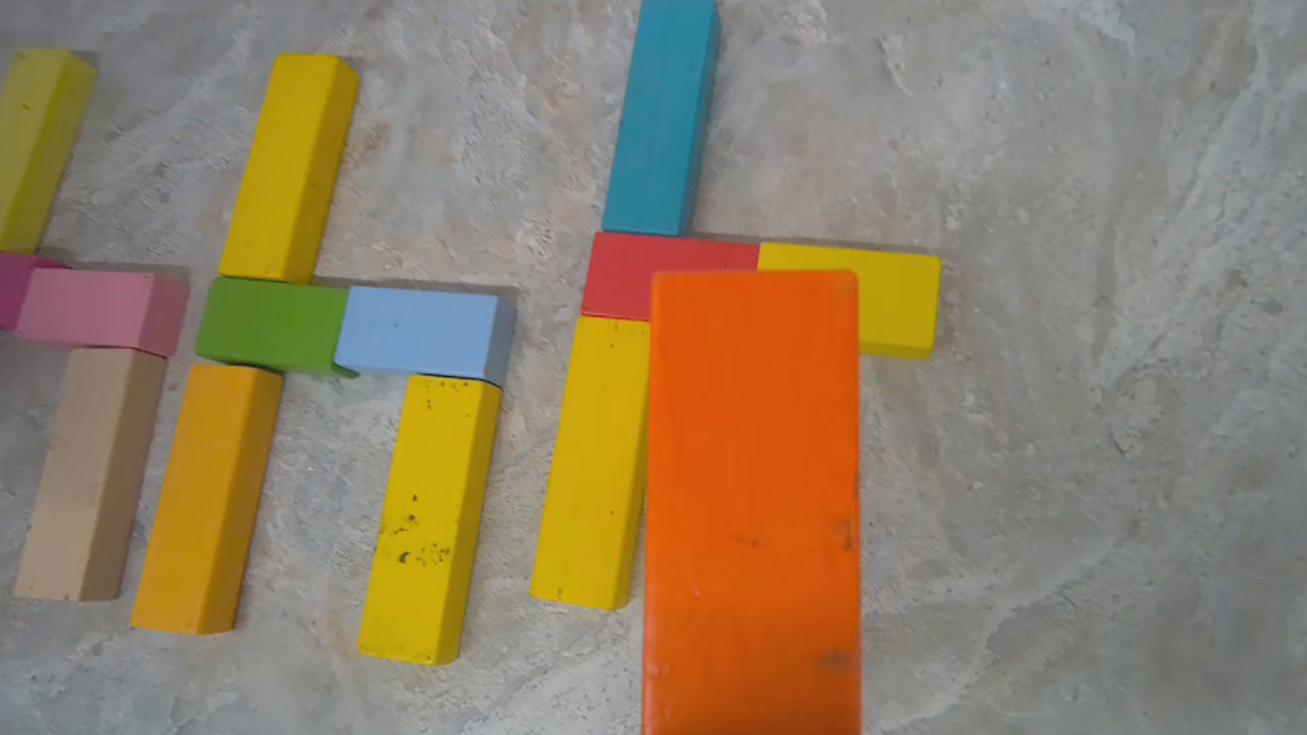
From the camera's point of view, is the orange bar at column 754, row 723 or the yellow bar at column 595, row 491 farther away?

the yellow bar

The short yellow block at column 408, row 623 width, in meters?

approx. 0.033 m

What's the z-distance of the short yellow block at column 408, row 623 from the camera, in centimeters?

approx. 22.3 cm

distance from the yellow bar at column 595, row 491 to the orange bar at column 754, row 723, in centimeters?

approx. 13.7 cm

